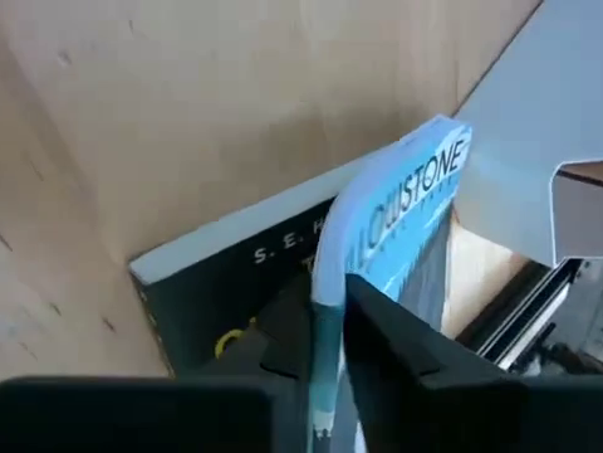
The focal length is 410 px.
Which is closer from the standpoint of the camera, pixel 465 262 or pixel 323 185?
pixel 323 185

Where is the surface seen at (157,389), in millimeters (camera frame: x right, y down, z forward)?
(-12, 14, 34)

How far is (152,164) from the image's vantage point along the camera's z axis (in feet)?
0.41

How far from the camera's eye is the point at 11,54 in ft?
0.31

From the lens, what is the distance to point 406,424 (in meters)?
0.06

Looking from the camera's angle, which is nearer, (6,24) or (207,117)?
(6,24)

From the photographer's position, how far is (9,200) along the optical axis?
0.345 feet

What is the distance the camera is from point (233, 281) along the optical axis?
0.459 ft

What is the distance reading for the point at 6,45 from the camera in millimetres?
93

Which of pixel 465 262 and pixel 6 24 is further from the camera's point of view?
pixel 465 262

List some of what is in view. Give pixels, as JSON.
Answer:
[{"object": "light-blue book", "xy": [392, 206]}]

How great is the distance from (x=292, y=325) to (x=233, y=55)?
0.305 feet

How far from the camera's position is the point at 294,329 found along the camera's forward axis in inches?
2.89

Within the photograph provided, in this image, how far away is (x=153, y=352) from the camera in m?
0.15

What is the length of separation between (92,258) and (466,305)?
0.30 meters

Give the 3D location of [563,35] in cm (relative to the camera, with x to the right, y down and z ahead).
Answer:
(14.6, -10.6, 22.7)

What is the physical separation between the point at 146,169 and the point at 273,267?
0.06 meters
